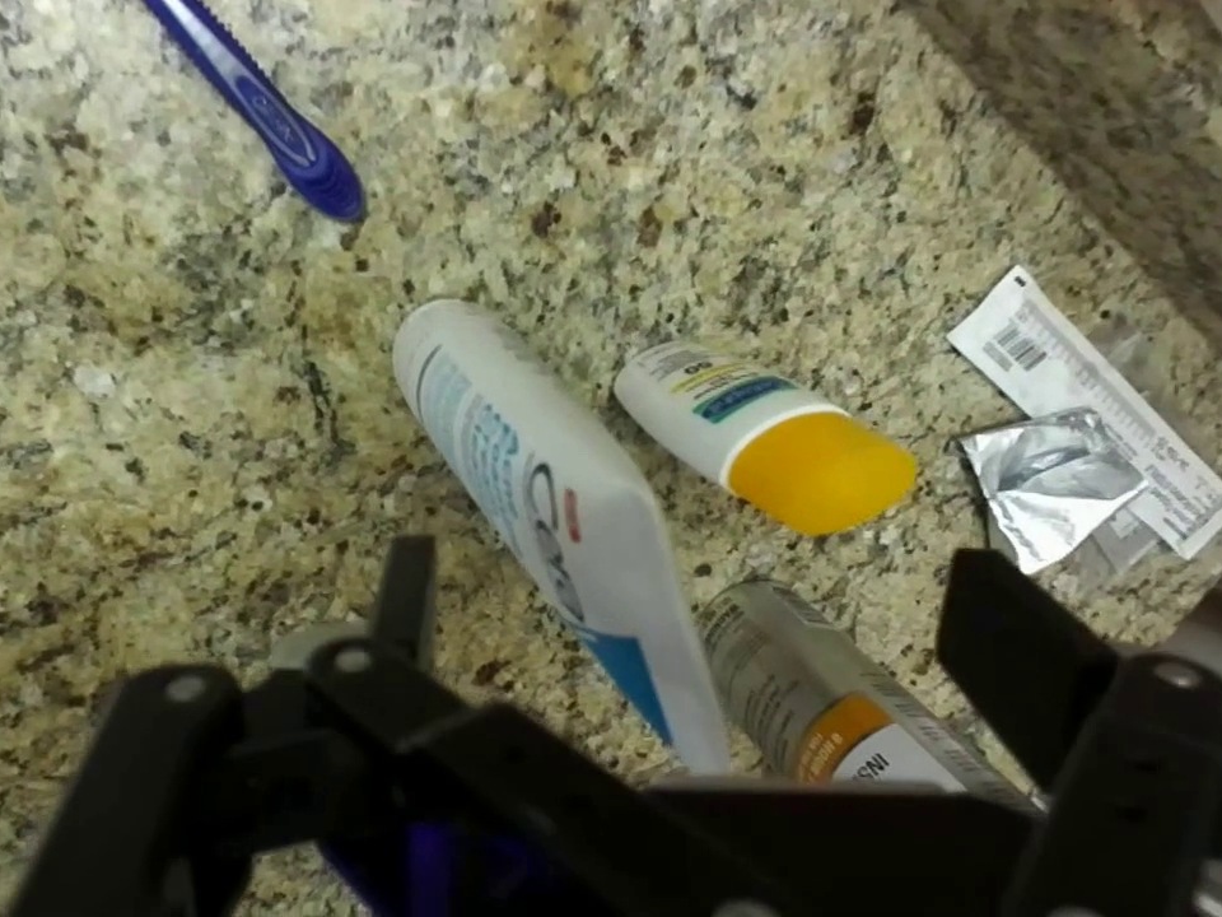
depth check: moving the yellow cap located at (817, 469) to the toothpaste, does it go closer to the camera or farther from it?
Closer.

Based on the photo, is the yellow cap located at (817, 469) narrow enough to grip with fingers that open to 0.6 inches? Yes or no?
No.

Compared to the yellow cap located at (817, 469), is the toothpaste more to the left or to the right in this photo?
Left.

